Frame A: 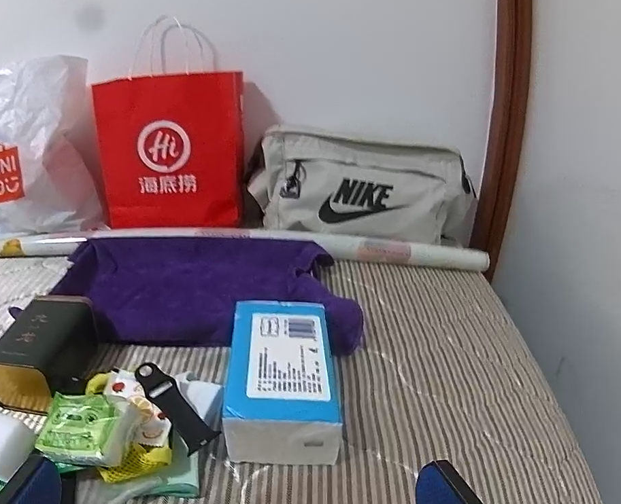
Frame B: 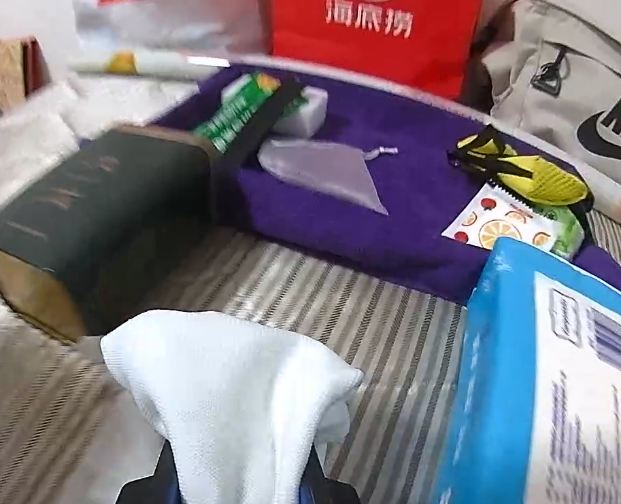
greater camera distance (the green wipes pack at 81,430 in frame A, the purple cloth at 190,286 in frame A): purple cloth
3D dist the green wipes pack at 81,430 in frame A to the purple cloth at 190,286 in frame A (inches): 11.6
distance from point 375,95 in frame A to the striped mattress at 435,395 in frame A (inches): 21.6
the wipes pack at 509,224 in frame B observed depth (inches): 10.0
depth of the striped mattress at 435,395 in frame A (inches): 15.8
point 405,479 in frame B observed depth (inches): 6.2
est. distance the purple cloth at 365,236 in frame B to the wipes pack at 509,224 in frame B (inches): 4.1
